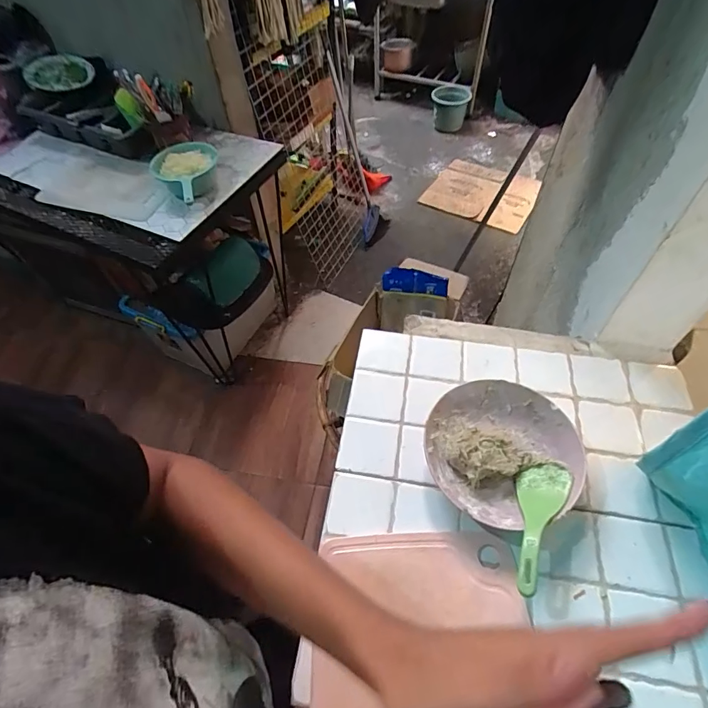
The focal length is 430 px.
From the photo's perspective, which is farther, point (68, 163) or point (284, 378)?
point (284, 378)

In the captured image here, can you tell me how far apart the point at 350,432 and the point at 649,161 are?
56.6cm

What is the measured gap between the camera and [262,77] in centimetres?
155.6

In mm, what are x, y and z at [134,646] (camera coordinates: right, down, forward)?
(-123, 164, 239)

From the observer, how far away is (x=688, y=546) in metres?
0.511

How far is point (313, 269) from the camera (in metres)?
2.138

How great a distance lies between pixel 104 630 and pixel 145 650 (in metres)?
0.037

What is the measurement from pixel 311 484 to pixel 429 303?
805 millimetres

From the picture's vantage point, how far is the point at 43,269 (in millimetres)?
1717

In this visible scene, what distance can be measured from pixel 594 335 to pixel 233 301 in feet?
3.796

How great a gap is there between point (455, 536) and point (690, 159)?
525 mm

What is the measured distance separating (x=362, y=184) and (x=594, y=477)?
2.016 metres

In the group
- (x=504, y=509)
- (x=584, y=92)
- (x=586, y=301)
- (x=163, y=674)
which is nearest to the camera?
(x=163, y=674)

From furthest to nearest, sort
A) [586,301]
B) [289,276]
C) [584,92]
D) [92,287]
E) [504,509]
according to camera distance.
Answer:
[289,276], [92,287], [584,92], [586,301], [504,509]

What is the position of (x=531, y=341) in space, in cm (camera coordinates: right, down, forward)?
(29.5, -2.1, 71.0)

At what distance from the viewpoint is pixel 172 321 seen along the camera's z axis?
60.07 inches

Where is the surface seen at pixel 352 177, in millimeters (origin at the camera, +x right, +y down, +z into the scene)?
(-8, -936, 2263)

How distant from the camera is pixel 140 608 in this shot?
25.5 cm

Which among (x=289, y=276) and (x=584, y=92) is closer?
(x=584, y=92)

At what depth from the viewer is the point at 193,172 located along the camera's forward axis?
3.734 ft

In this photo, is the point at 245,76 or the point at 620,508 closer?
the point at 620,508

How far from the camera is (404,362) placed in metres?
0.673

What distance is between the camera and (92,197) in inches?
50.11
